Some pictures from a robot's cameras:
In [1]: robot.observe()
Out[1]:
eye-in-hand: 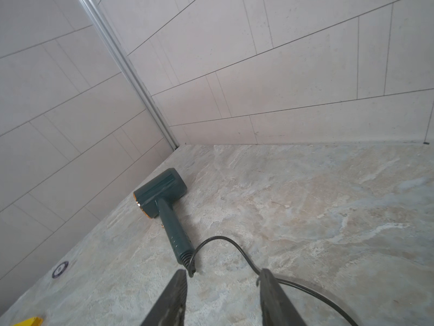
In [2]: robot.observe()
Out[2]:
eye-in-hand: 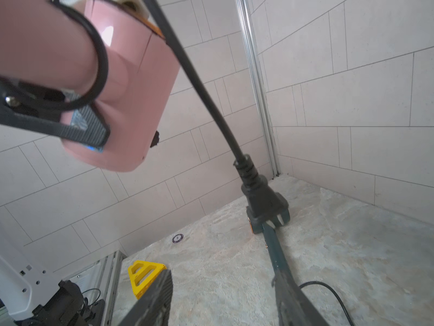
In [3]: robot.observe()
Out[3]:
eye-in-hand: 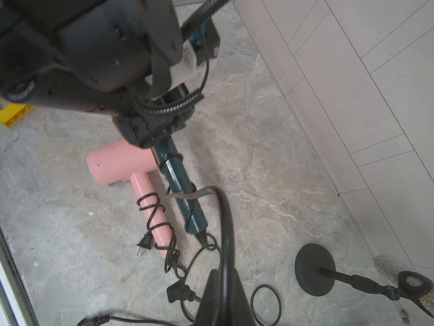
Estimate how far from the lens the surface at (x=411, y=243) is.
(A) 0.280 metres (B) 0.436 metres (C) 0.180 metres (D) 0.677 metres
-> B
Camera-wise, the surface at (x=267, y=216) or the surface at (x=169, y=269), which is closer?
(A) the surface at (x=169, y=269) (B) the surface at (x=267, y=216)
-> A
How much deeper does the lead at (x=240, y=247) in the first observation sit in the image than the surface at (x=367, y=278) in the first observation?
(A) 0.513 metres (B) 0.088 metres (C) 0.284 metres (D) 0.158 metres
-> B
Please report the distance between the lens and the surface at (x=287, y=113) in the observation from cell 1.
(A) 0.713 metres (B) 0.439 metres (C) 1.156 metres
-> B
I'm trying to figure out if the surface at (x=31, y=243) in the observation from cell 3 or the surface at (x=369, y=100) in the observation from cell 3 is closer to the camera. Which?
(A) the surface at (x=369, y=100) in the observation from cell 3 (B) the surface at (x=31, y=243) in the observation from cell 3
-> B
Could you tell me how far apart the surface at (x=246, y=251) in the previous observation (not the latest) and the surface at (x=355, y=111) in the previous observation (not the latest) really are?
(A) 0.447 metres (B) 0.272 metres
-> A
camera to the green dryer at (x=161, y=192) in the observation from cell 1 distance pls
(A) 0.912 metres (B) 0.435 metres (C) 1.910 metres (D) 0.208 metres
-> B
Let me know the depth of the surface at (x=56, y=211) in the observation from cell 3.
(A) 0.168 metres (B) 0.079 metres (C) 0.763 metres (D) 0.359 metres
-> D
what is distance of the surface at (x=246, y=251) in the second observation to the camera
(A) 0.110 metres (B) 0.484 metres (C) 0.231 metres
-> B
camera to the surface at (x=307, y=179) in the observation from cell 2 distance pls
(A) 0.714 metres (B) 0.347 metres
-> A
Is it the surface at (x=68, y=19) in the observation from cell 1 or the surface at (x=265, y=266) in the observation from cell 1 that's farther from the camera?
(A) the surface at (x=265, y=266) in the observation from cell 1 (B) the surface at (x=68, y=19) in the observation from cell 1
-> B
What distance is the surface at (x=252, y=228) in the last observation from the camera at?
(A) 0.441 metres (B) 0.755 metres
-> A
